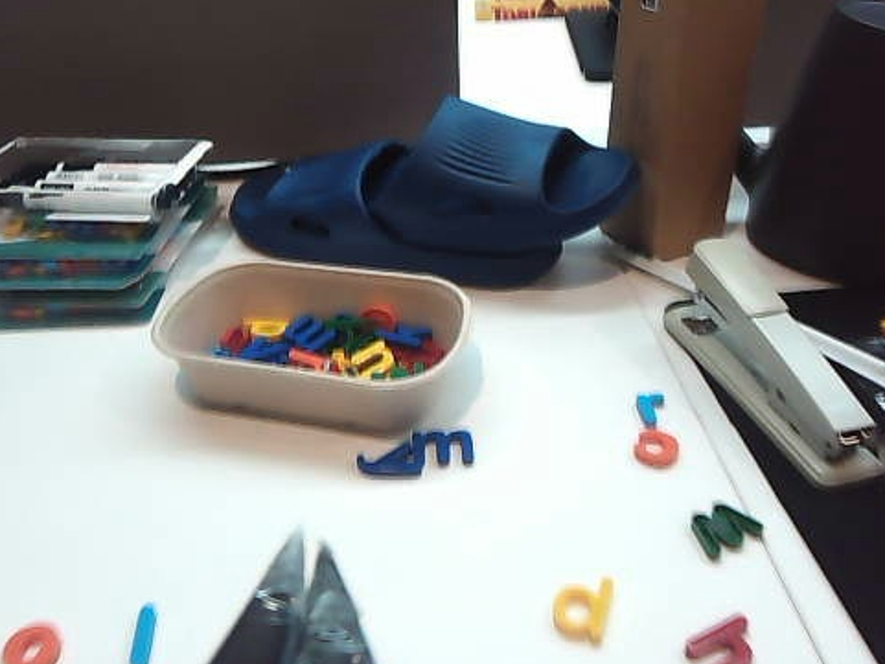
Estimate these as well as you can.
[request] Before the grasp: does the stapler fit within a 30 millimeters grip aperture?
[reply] No.
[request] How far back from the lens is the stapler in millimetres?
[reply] Estimated at 483 millimeters.
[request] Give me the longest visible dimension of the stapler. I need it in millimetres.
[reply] It's 150 millimeters long.
